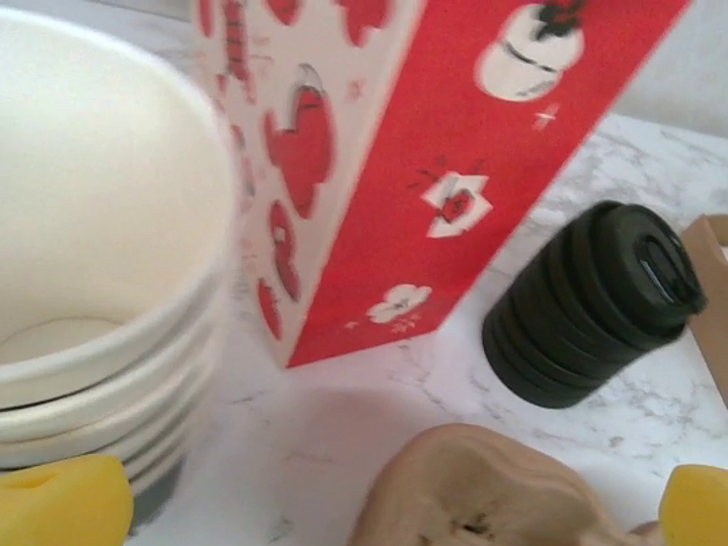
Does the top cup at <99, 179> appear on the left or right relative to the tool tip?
Left

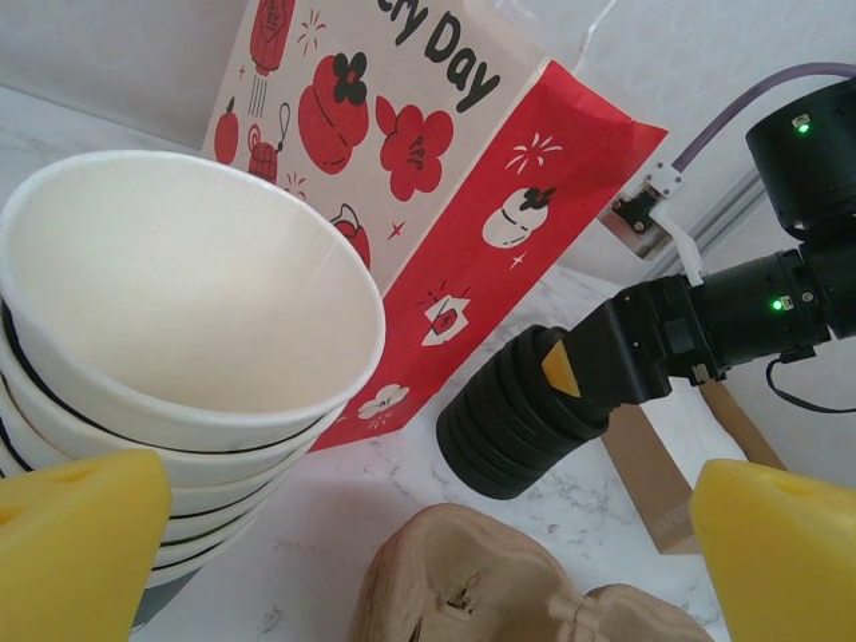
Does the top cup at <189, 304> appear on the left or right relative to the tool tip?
Left

